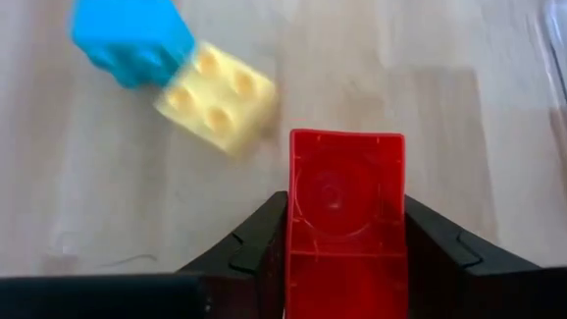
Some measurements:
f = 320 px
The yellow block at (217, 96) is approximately 4.0 centimeters in width.
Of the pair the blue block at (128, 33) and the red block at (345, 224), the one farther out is the blue block.
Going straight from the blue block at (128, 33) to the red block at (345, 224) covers 9.6 centimeters.
